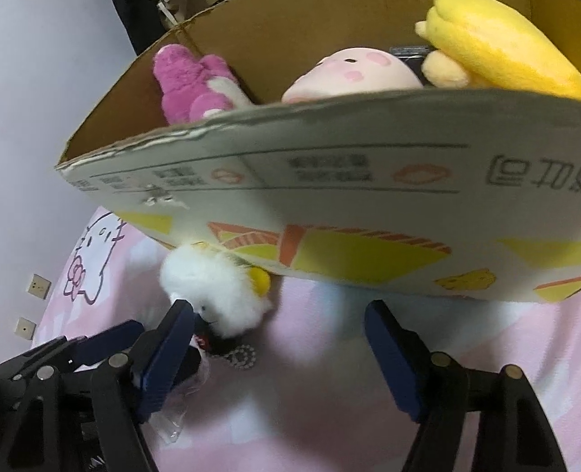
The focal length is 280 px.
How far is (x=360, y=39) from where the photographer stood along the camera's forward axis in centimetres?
13.9

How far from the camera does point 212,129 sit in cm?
4.6

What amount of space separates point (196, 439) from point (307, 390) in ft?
0.254

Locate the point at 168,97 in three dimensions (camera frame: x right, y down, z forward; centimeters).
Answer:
(-7.4, -8.5, 14.3)

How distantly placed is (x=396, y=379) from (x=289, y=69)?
19.7cm

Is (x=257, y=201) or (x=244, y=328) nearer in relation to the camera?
(x=257, y=201)

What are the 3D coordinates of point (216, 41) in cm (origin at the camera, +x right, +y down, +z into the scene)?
(-5.3, -14.2, 16.1)

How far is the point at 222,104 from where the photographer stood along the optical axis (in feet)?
0.425

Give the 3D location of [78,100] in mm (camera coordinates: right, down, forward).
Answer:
(-789, -506, 717)

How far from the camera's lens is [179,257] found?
129 mm

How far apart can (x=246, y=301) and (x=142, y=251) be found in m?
0.137

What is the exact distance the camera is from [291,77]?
0.601 ft

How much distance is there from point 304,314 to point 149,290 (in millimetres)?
124

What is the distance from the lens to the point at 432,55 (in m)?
0.071

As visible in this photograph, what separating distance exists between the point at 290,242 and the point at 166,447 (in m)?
0.158

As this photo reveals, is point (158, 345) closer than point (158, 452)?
Yes

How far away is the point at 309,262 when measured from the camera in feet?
0.365

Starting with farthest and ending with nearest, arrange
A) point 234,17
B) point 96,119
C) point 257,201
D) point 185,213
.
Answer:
point 234,17
point 96,119
point 185,213
point 257,201

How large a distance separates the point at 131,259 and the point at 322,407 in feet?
0.644

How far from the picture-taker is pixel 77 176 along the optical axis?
0.087 metres

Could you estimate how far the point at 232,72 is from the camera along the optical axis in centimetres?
18.7

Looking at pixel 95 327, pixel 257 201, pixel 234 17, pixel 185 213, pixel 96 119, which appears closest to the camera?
pixel 257 201
